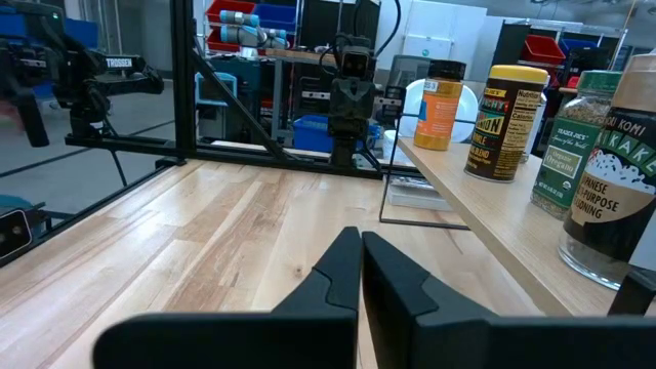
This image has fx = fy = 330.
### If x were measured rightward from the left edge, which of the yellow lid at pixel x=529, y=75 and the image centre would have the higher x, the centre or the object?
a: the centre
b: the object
b

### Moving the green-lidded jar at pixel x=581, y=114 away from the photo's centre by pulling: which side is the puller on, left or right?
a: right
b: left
a

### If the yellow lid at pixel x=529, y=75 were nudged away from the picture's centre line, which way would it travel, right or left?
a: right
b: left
a

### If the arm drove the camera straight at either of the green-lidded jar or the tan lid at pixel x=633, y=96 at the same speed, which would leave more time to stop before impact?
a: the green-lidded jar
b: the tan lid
a

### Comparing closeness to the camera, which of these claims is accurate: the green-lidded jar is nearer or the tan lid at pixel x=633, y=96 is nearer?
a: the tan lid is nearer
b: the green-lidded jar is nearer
a

